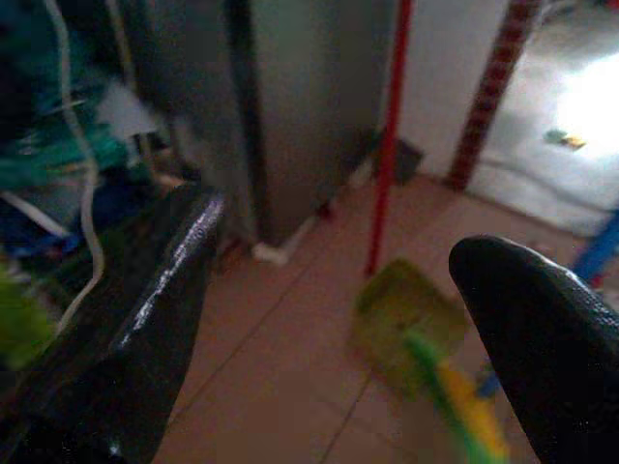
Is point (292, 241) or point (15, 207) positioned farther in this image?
point (292, 241)

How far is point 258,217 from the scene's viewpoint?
3.109ft

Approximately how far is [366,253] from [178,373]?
1.07 metres

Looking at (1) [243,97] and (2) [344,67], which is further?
(2) [344,67]

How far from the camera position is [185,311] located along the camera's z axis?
0.07 metres

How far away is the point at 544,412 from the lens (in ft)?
0.22

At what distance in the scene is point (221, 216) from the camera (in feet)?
0.30

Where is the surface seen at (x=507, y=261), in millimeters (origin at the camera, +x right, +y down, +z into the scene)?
(42, 7, 85)

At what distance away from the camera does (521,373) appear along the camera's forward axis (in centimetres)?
7.4

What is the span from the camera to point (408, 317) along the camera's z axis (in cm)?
96.9

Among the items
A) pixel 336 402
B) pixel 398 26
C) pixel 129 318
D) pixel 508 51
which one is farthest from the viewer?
pixel 508 51

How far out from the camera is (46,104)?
2.229ft

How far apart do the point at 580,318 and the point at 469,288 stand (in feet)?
0.11

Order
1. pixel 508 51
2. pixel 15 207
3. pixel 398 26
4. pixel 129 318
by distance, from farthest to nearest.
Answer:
pixel 508 51, pixel 15 207, pixel 398 26, pixel 129 318

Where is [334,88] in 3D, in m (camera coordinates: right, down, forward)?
(0.052, -0.342, 0.937)

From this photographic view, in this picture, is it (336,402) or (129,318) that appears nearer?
(129,318)

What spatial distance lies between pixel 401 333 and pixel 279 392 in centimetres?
31.8

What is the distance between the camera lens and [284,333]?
3.118ft

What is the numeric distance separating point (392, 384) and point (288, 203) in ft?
1.58

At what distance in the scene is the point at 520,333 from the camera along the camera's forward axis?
7.5cm

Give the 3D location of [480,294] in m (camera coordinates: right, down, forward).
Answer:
(0.039, 0.015, 0.092)
